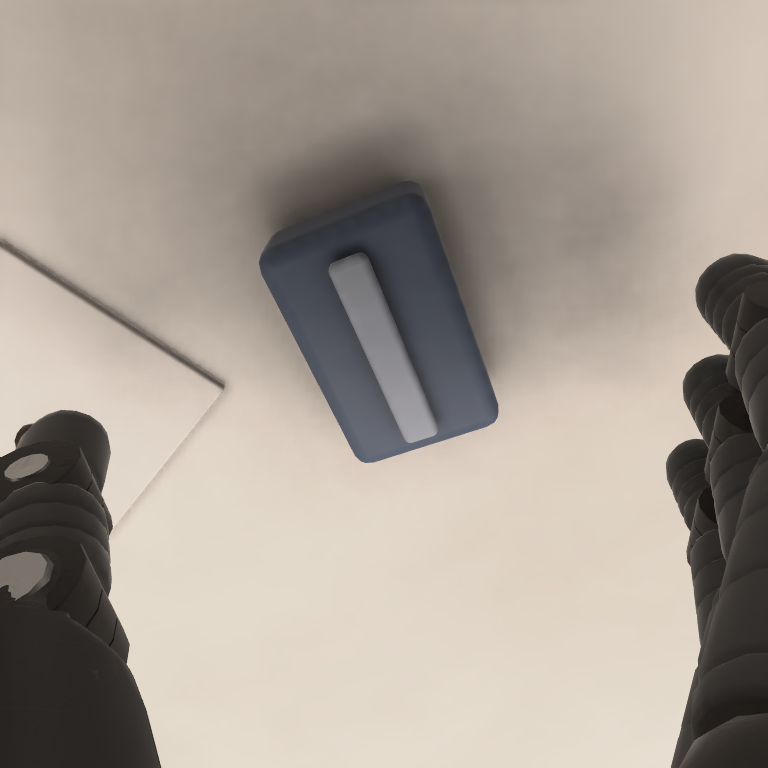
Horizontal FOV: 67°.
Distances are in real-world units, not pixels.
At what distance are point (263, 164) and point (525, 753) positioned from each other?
0.975 feet

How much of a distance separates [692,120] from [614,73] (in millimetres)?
24

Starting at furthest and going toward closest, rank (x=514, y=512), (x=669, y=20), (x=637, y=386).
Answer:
(x=514, y=512), (x=637, y=386), (x=669, y=20)

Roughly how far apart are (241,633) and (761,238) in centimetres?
23.5

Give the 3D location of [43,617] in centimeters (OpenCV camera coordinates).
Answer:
(-4.6, 3.2, 7.9)

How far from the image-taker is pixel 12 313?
169 millimetres

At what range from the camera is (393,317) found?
147mm

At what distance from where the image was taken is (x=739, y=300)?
0.10m

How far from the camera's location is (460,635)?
0.25m

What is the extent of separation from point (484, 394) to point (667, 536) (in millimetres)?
112

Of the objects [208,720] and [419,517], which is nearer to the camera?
[419,517]

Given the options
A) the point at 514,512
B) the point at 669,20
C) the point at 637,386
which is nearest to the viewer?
the point at 669,20

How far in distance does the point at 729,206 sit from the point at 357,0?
4.34 inches

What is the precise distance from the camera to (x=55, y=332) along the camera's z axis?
17.2 cm

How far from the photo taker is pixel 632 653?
0.827ft

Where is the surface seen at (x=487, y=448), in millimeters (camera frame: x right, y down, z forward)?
(35, 22, 197)

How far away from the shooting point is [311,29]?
5.39 inches

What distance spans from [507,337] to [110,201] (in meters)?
0.12

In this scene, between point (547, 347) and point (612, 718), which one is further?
point (612, 718)

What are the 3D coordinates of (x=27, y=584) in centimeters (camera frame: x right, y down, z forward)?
(-5.1, 2.9, 8.4)

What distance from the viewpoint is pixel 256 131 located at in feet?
0.48

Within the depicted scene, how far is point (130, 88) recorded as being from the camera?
14.3 centimetres
